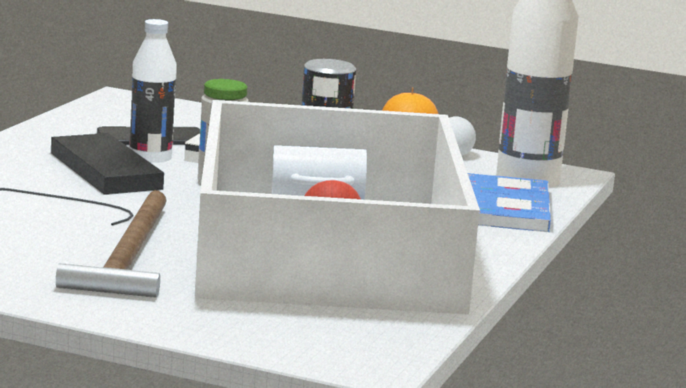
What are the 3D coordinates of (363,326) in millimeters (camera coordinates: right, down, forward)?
(22, 140, 1977)

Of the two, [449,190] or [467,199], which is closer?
[467,199]

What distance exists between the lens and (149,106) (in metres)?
2.476

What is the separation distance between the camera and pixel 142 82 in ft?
8.101

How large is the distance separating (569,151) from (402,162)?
3.321 m

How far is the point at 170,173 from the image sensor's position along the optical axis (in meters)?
2.459

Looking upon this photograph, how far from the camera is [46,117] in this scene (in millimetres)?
2678

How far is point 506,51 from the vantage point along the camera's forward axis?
694.2cm

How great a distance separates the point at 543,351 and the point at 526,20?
5.580 ft

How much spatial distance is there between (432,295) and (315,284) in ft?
0.419

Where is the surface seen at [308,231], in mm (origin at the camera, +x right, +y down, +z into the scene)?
(-37, 40, 2001)

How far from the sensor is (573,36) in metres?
2.479

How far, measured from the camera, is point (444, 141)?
229.0 cm

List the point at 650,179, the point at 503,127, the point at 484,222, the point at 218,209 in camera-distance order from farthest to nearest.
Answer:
1. the point at 650,179
2. the point at 503,127
3. the point at 484,222
4. the point at 218,209

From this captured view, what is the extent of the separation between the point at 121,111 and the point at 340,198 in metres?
0.818

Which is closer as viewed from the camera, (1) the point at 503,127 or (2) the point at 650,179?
(1) the point at 503,127

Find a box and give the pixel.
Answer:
[107, 163]

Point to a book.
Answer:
(512, 202)

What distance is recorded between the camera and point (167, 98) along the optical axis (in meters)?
2.481
